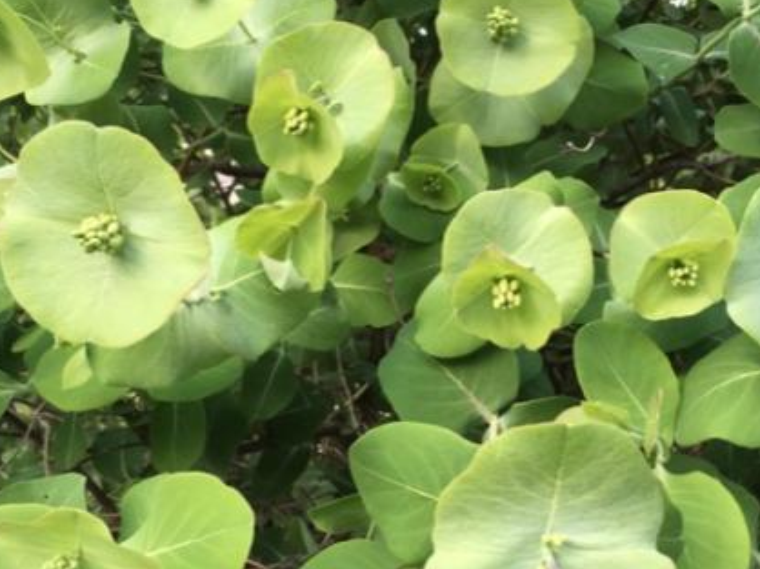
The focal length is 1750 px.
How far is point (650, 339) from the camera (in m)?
0.549
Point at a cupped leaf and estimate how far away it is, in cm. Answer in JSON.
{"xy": [544, 531], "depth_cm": 47.2}
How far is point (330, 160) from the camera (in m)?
0.535
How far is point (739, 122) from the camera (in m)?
0.637
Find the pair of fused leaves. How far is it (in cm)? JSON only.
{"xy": [99, 235], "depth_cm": 53.1}
